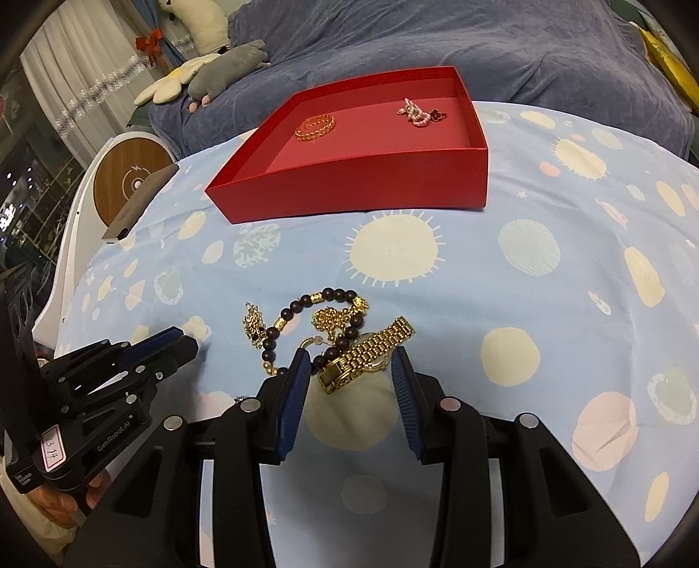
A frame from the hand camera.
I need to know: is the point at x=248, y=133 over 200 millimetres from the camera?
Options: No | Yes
Yes
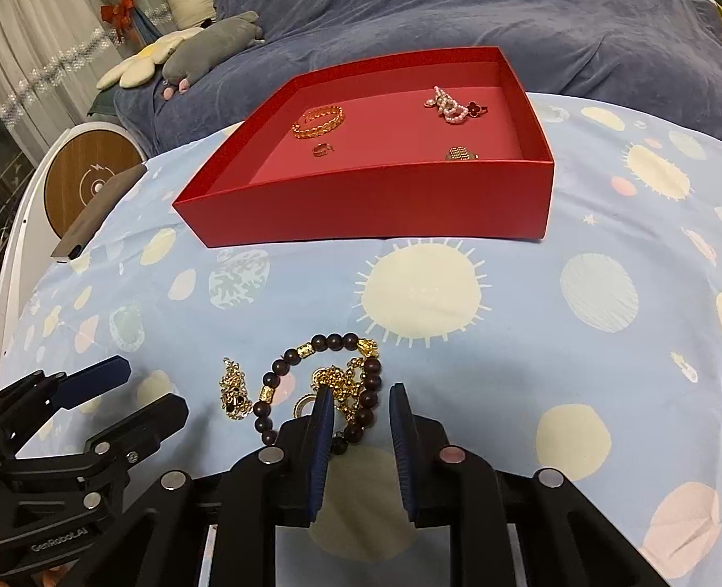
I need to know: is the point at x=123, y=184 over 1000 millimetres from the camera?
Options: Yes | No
No
